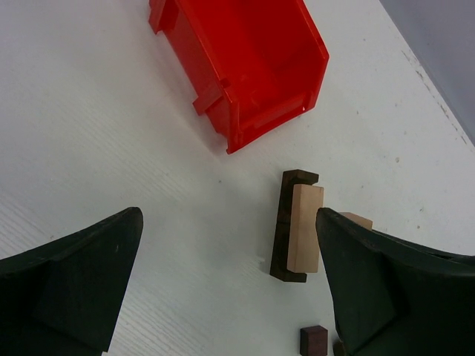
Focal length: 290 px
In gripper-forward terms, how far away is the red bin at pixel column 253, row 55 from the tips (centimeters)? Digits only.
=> 24.6
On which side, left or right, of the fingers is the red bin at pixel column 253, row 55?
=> right
